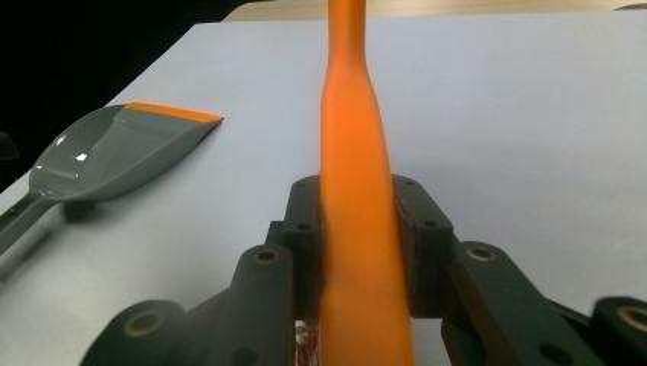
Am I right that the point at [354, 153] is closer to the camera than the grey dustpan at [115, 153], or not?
yes
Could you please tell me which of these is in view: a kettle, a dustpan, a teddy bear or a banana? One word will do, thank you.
Dustpan
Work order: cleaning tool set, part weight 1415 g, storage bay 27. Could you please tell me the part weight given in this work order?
1415 g
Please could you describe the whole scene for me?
A black gripper is holding a long orange object, which looks like a handle, over a white surface. To the left lies a grey scoop that looks like a dustpan, with an orange edge. The background is dark at the upper left, with a strip of light wood along the top.
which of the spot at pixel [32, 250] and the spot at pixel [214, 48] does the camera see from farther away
the spot at pixel [214, 48]
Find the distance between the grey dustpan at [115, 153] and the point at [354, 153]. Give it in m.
0.36 meters
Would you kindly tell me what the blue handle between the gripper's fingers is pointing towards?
It's orange, not blue, and points away from the camera.
